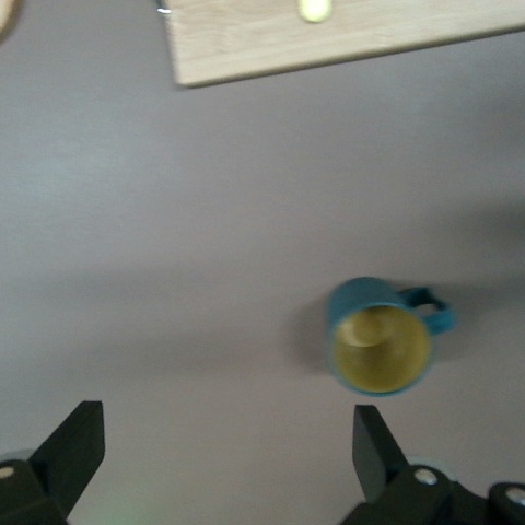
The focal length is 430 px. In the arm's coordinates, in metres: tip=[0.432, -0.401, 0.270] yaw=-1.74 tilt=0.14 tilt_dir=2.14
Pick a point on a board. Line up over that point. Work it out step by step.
Board: at (224, 41)
Spot straight below the gripper: (274, 278)
Error right in the image: about -0.041 m
Error up in the image: about 0.222 m
Image right, in the arm's axes = (cos(yaw), sin(yaw)) = (cos(-1.74), sin(-1.74)) = (-0.168, -0.986)
Image up, in the arm's axes = (-sin(yaw), cos(yaw)) = (0.986, -0.168)
Move = error right * image right + error up * image up = -0.041 * (-0.168, -0.986) + 0.222 * (0.986, -0.168) = (0.226, 0.003) m
New position = tip + move = (0.432, -0.401) + (0.226, 0.003) = (0.658, -0.398) m
Length of the move = sqrt(0.226^2 + 0.003^2) = 0.226 m
Lined up before moving (within 0.02 m)? 0.226 >= 0.02, so no
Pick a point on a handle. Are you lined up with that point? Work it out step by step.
Handle: at (441, 322)
Spot straight below the gripper: (274, 278)
Error right in the image: about 0.141 m
Error up in the image: about -0.018 m
Image right, in the arm's axes = (cos(yaw), sin(yaw)) = (cos(-1.74), sin(-1.74)) = (-0.168, -0.986)
Image up, in the arm's axes = (-sin(yaw), cos(yaw)) = (0.986, -0.168)
Move = error right * image right + error up * image up = 0.141 * (-0.168, -0.986) + (-0.018) * (0.986, -0.168) = (-0.041, -0.136) m
New position = tip + move = (0.432, -0.401) + (-0.041, -0.136) = (0.391, -0.537) m
Length of the move = sqrt((-0.041)^2 + (-0.136)^2) = 0.142 m
Lined up (within 0.02 m)? 0.142 >= 0.02, so no
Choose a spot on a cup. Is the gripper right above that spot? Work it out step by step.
Cup: at (380, 328)
Spot straight below the gripper: (274, 278)
Error right in the image: about 0.106 m
Error up in the image: about -0.048 m
Image right, in the arm's axes = (cos(yaw), sin(yaw)) = (cos(-1.74), sin(-1.74)) = (-0.168, -0.986)
Image up, in the arm's axes = (-sin(yaw), cos(yaw)) = (0.986, -0.168)
Move = error right * image right + error up * image up = 0.106 * (-0.168, -0.986) + (-0.048) * (0.986, -0.168) = (-0.065, -0.096) m
New position = tip + move = (0.432, -0.401) + (-0.065, -0.096) = (0.367, -0.497) m
Length of the move = sqrt((-0.065)^2 + (-0.096)^2) = 0.116 m
Lined up (within 0.02 m)? 0.116 >= 0.02, so no
